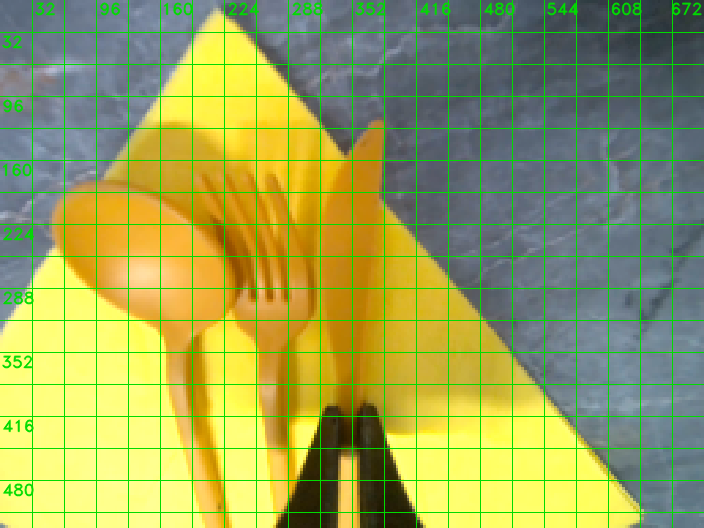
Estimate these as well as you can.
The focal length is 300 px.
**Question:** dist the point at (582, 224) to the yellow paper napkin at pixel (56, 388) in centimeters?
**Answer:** 17.1 centimeters

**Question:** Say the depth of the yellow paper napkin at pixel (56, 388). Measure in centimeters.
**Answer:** 10.1 centimeters

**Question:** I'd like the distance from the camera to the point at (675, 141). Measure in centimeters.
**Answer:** 7.1 centimeters

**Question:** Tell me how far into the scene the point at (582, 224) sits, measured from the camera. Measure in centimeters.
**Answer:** 7.9 centimeters

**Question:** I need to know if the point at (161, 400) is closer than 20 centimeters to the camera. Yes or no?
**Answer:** yes

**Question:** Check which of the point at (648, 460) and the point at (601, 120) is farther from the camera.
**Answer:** the point at (648, 460)

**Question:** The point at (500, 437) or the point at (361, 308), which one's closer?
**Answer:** the point at (361, 308)

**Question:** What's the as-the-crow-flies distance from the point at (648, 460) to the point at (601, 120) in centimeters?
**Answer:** 11.1 centimeters

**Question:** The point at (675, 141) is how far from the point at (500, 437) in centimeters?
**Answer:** 9.1 centimeters

